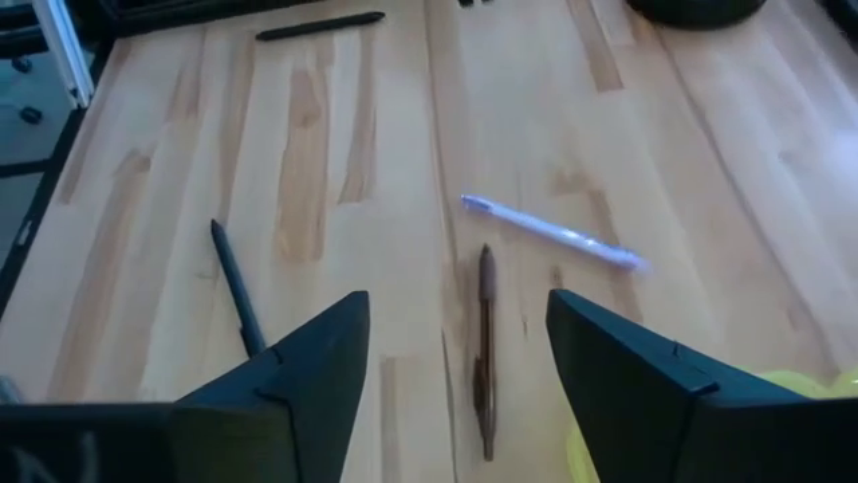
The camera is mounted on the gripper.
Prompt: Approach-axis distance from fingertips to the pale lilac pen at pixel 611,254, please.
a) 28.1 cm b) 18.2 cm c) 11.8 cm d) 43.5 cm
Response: b

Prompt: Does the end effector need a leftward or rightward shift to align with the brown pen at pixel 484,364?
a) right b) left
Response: a

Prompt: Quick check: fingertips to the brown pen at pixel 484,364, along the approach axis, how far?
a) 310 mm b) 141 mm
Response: b

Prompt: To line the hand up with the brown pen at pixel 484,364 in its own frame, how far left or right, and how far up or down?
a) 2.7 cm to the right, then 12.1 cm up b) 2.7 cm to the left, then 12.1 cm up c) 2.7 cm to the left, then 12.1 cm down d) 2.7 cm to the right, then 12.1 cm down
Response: d

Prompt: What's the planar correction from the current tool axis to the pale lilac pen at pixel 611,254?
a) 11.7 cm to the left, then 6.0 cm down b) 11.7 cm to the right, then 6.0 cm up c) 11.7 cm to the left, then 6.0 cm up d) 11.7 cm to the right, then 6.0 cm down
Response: d

